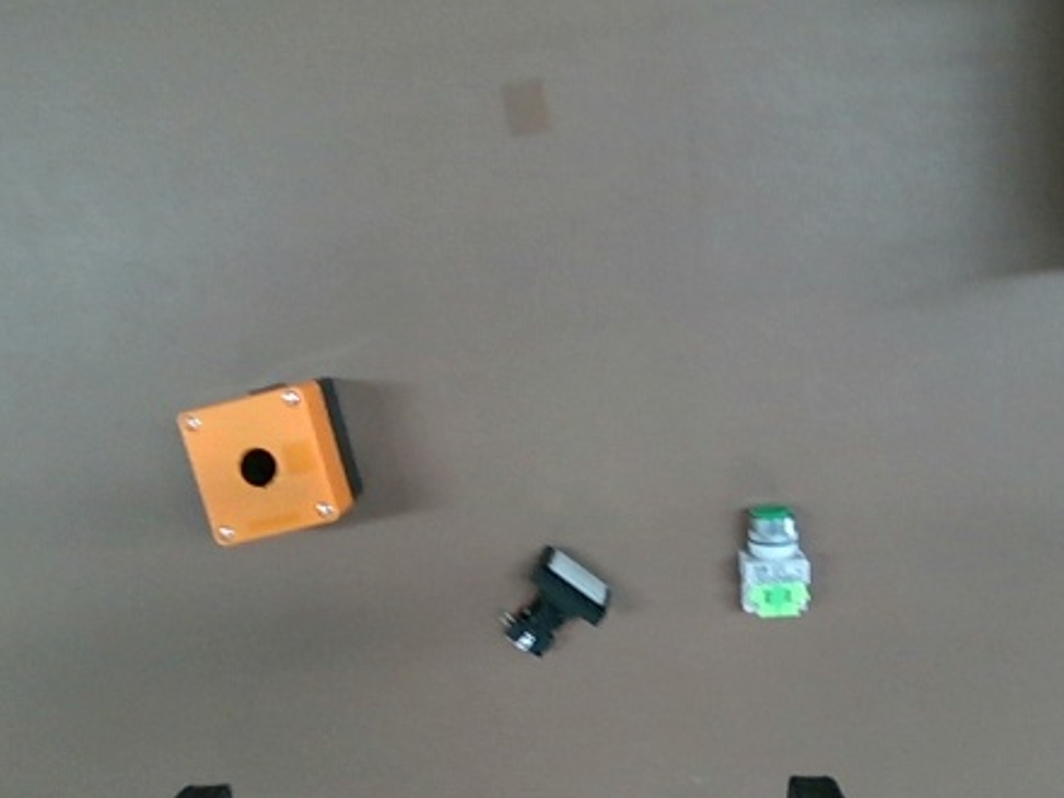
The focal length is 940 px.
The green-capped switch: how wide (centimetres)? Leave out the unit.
4.0
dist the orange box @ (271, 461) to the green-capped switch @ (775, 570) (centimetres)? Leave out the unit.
29.6
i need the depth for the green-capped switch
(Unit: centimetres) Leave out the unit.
55.4
